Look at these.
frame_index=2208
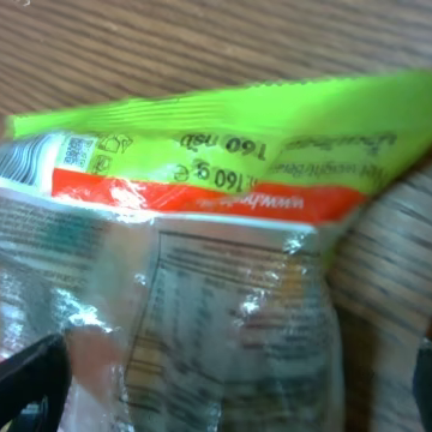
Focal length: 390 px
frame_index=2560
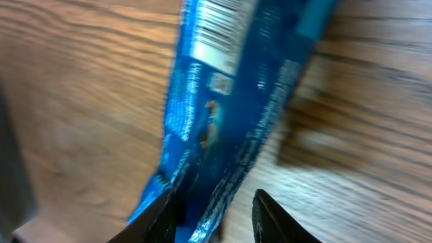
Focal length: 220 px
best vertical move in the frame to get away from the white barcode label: down
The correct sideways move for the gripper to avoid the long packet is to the left.
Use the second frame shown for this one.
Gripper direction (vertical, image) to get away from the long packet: down.
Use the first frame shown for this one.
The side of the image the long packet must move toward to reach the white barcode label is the left.
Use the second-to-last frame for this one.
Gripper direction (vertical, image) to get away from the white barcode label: down.
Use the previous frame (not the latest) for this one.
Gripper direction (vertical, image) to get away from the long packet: down.
